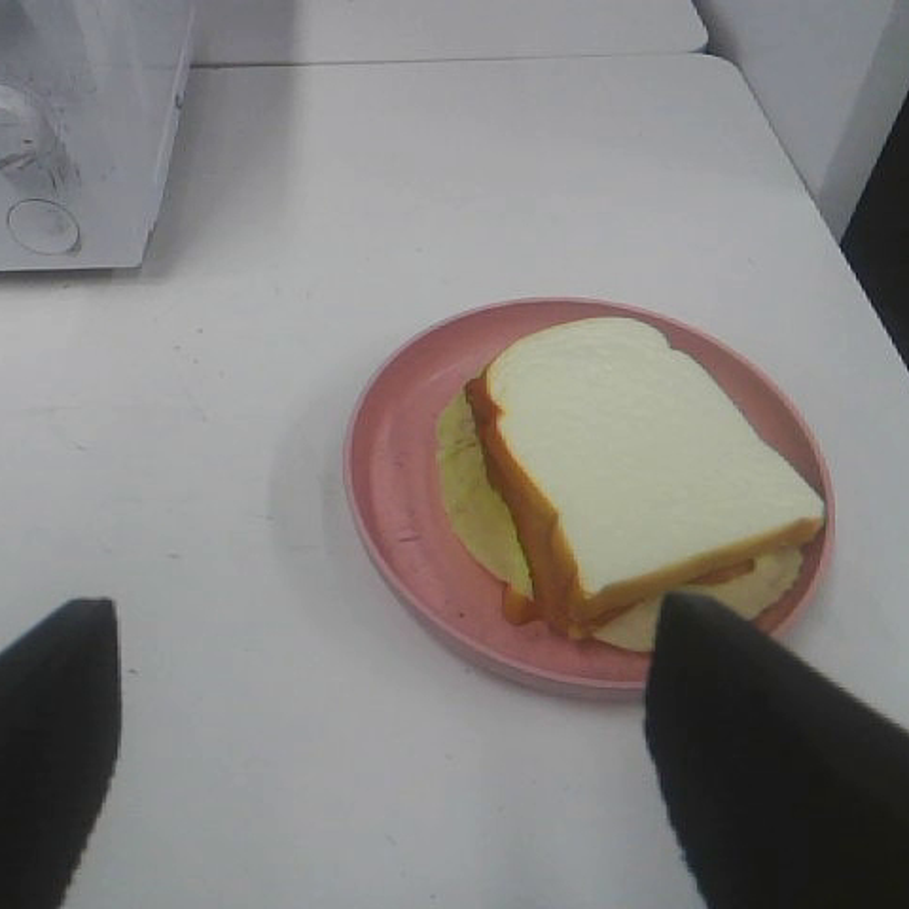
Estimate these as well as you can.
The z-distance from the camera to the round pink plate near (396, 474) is 44.2 cm.
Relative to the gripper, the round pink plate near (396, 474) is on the right.
